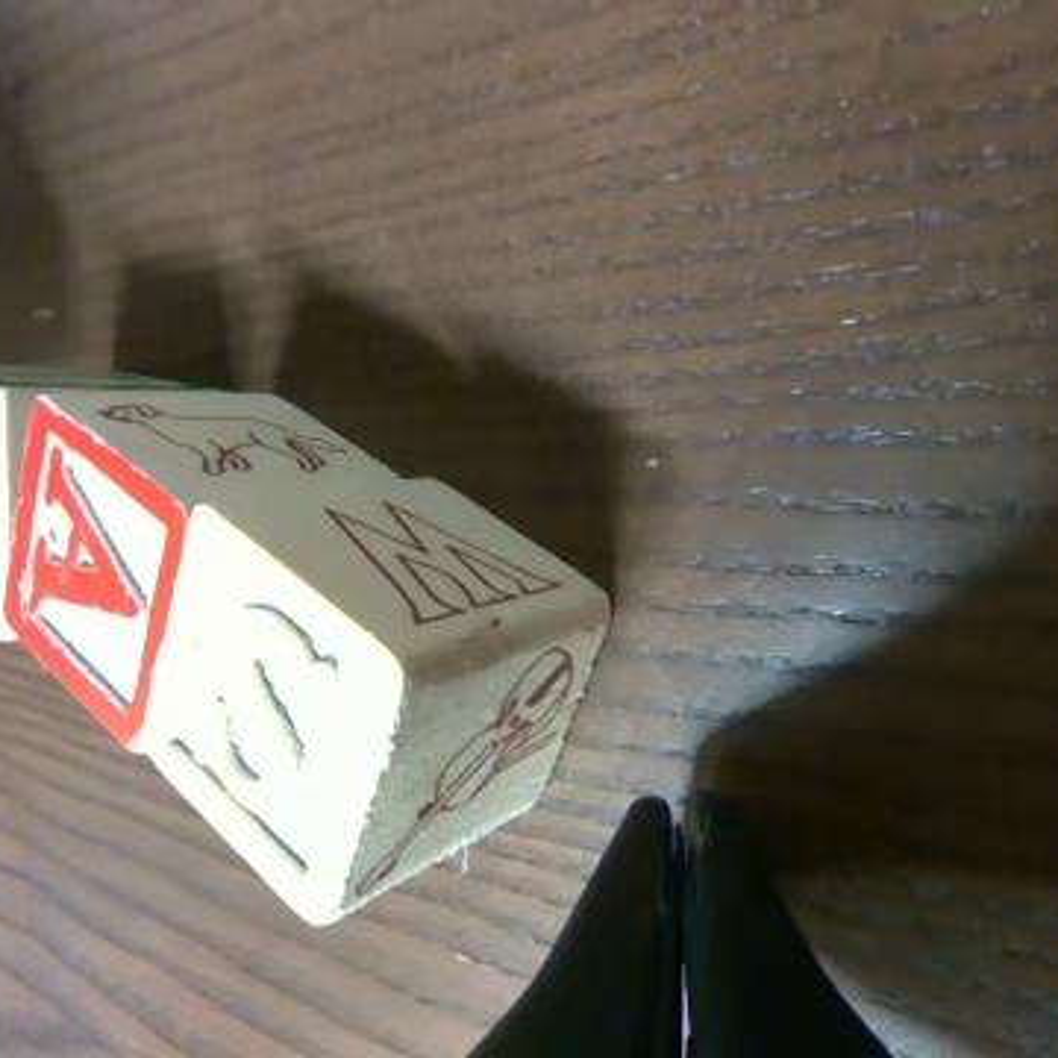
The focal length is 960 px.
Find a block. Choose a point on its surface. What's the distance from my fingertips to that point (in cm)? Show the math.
Where the fingertips would meet: at (662, 875), depth ≈ 9.5 cm
Block: at (298, 618), depth ≈ 8.3 cm
Ahead = object depth - fingertip depth = 8.3 - 9.5 = -1.2 cm
Right of the fingertips ≈ -3.2 cm
Down from the fingertips ≈ -2.7 cm
Distance = sqrt(ahead^2 + right^2 + down^2) = sqrt((-1.2)^2 + (-3.2)^2 + (-2.7)^2) = 4.4 cm
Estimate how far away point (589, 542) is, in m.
0.102
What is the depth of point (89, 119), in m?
0.141
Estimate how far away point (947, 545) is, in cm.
8.3
